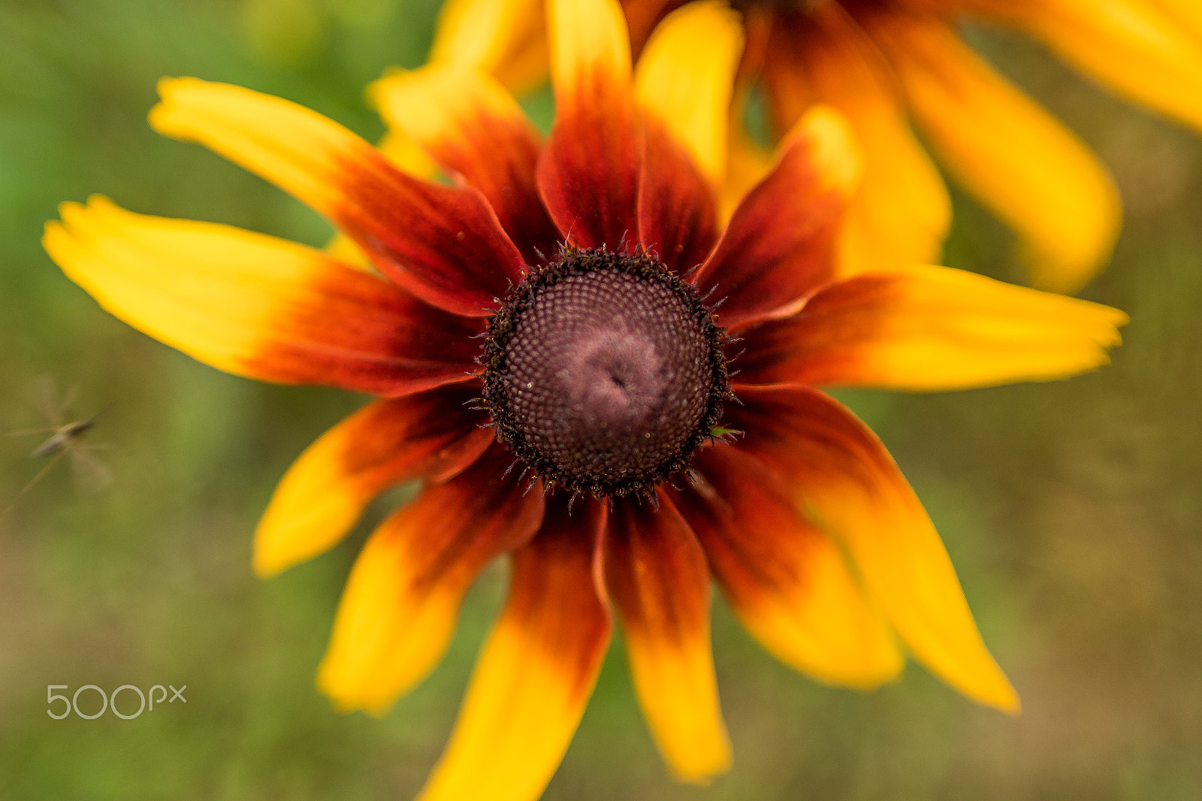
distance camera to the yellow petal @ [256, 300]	10 cm
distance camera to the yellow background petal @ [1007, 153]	13 cm
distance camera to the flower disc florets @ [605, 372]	9 cm
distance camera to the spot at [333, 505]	11 cm
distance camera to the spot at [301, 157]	10 cm
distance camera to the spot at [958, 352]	11 cm
